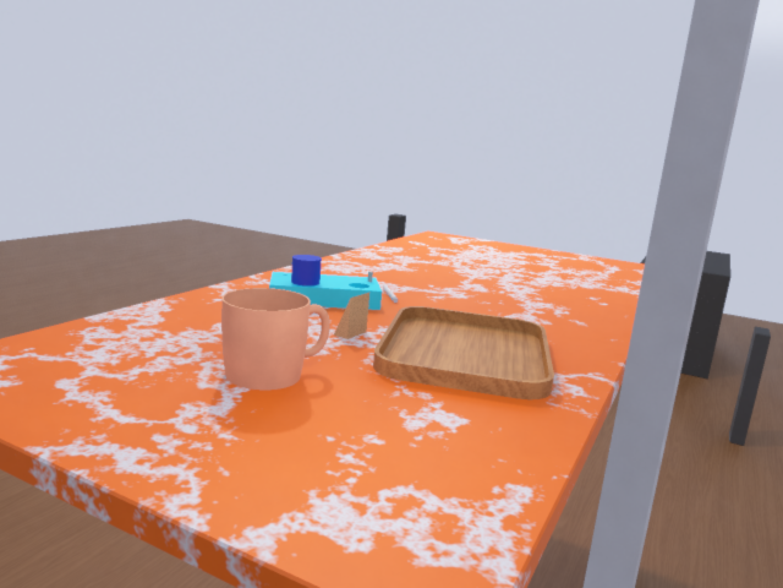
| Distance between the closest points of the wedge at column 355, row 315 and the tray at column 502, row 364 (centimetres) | 3 centimeters |
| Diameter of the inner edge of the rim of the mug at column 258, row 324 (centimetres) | 9 centimeters |
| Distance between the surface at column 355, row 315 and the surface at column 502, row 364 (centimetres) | 20 centimeters |
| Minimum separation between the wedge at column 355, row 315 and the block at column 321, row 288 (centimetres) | 10 centimeters |
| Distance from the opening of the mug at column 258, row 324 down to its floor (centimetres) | 8 centimeters |
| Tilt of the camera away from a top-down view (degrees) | 76° |
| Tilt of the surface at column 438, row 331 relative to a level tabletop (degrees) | 0° |
